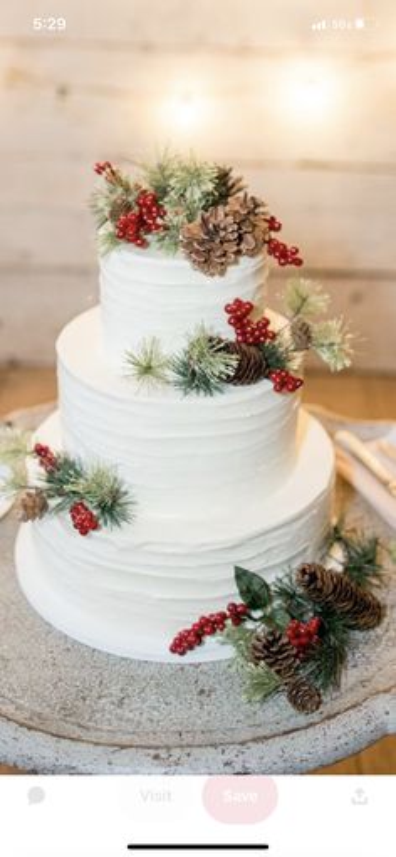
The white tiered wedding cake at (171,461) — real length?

0.36 m

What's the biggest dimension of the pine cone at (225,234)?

0.07 m

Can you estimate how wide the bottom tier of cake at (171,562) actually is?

0.26 m

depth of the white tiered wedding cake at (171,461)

1.48 m

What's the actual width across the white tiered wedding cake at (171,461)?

0.25 m

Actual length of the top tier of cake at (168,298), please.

0.13 m

